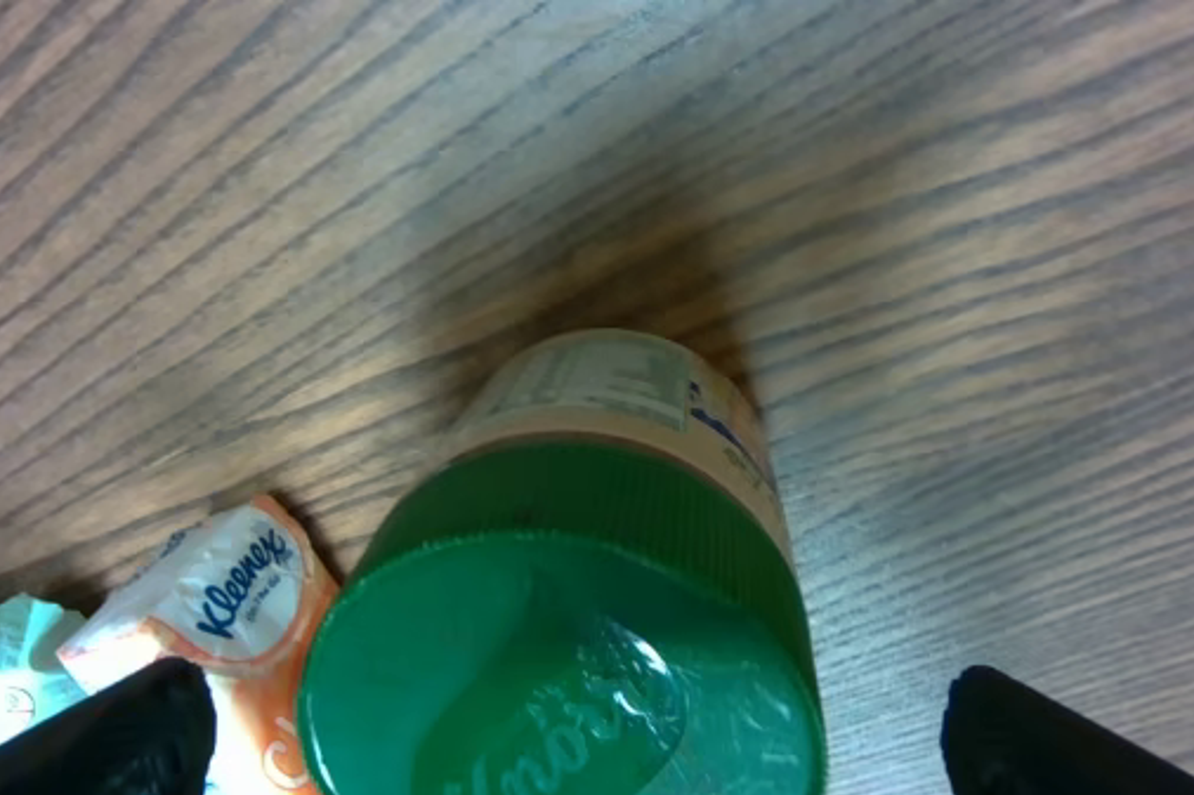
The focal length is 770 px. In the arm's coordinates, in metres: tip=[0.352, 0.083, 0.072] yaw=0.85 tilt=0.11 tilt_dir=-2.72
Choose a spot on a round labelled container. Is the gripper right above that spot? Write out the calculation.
Round labelled container: at (560, 699)
Where the gripper would land: (582, 702)
Gap right in the picture ≈ -0.003 m
Gap up in the picture ≈ 0.005 m
Picture right, in the arm's axes = (cos(yaw), sin(yaw)) = (cos(0.85), sin(0.85)) = (0.660, 0.751)
Picture up, in the arm's axes = (-sin(yaw), cos(yaw)) = (-0.751, 0.660)
Move = gap right * picture right + gap up * picture up = -0.003 * (0.660, 0.751) + 0.005 * (-0.751, 0.660) = (-0.006, 0.001) m
New position = tip + move = (0.352, 0.083) + (-0.006, 0.001) = (0.346, 0.084) m
Distance to move = sqrt((-0.006)^2 + 0.001^2) = 0.006 m
Lined up (within 0.02 m)? 0.006 < 0.02, so yes
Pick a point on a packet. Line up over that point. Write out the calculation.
Packet: at (225, 602)
Where the gripper would land: (582, 702)
Gap right in the picture ≈ -0.079 m
Gap up in the picture ≈ -0.024 m, ignoring height (the point only appears above the landing spot because of the viewpoint)
Picture right, in the arm's axes = (cos(yaw), sin(yaw)) = (cos(0.85), sin(0.85)) = (0.660, 0.751)
Picture up, in the arm's axes = (-sin(yaw), cos(yaw)) = (-0.751, 0.660)
Move = gap right * picture right + gap up * picture up = -0.079 * (0.660, 0.751) + (-0.024) * (-0.751, 0.660) = (-0.034, -0.075) m
New position = tip + move = (0.352, 0.083) + (-0.034, -0.075) = (0.318, 0.008) m
Distance to move = sqrt((-0.034)^2 + (-0.075)^2) = 0.082 m
Lined up already (within 0.02 m)? 0.082 >= 0.02, so no
